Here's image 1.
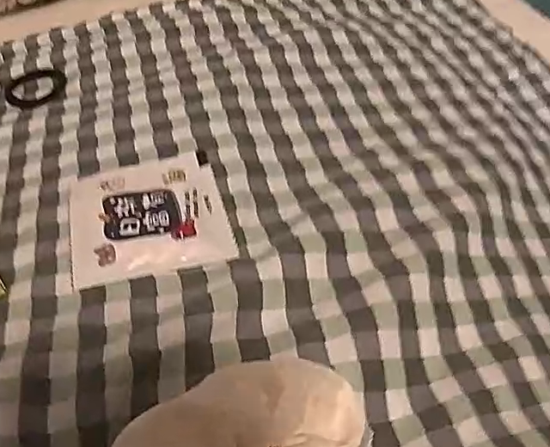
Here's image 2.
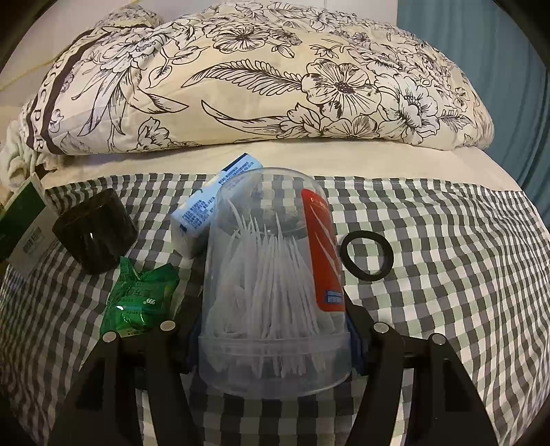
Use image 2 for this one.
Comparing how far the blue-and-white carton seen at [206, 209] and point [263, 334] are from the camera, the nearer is point [263, 334].
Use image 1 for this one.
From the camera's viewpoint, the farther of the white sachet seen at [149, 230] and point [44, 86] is point [44, 86].
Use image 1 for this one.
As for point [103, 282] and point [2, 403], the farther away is point [103, 282].
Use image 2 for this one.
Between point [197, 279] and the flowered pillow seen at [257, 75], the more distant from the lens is the flowered pillow seen at [257, 75].
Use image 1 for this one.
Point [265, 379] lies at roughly 13.3 cm from the camera.
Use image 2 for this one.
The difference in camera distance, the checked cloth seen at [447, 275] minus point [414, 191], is -5.2 cm.
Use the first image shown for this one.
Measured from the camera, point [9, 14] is 41.0 cm away.
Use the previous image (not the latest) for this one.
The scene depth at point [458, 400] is 16.4 cm.
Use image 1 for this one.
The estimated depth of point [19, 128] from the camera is 26.8 cm.
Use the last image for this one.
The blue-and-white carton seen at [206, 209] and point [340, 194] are 11.6 cm apart.
